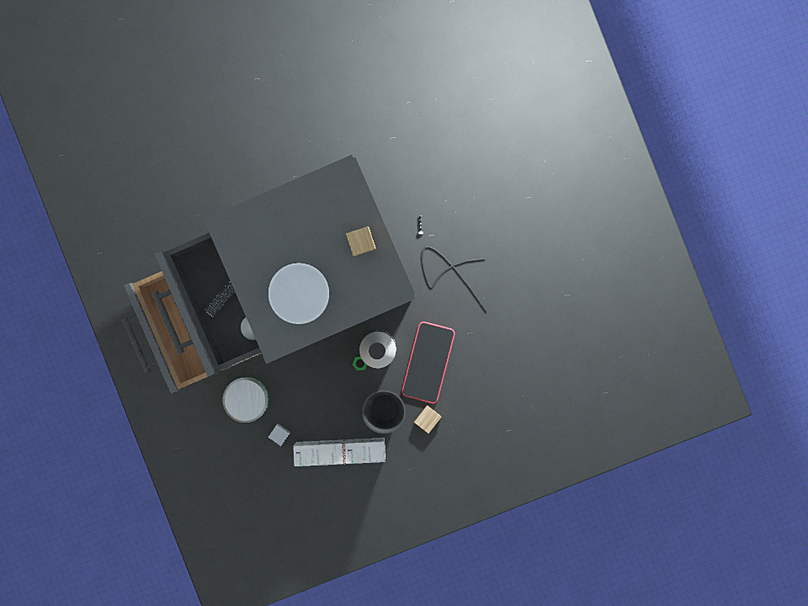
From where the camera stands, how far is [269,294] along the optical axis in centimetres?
252.4

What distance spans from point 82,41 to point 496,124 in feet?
2.642

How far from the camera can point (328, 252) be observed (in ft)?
8.378

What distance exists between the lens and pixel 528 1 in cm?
314.8

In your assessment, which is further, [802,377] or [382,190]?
[802,377]

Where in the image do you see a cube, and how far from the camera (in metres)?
(360, 241), 2.517 metres

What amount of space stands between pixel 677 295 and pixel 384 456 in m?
0.641

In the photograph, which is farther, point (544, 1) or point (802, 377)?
point (802, 377)

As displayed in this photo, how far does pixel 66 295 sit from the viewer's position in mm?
4022

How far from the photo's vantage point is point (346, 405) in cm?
315.0

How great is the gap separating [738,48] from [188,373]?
173.9 centimetres

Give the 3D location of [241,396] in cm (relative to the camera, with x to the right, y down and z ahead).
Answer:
(-30.7, 17.6, 311.5)

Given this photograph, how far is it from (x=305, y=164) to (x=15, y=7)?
63.0 centimetres

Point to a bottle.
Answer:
[378, 349]

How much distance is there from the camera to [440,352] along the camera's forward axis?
3.142 metres

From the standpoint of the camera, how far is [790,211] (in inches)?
158.27

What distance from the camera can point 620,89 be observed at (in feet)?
10.328

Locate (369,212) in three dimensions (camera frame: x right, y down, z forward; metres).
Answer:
(-0.054, -0.140, 2.553)
